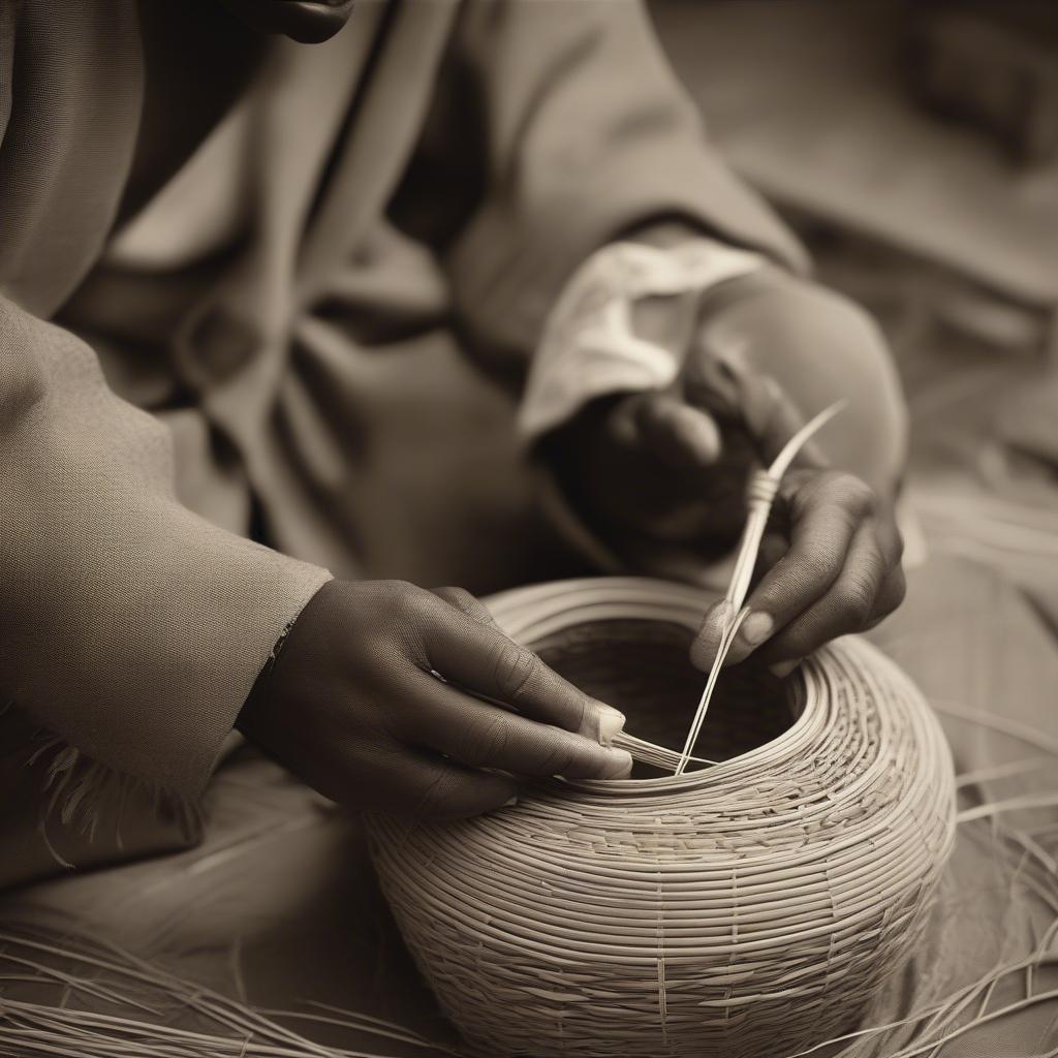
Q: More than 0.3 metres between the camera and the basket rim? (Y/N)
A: Y
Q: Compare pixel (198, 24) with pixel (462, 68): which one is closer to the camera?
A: Pixel (198, 24) sits closer.
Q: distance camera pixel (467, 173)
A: I'd say 0.893 metres.
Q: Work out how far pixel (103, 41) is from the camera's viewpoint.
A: The depth is 0.662 metres.
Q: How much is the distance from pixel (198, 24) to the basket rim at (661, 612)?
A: About 0.265 metres apart.
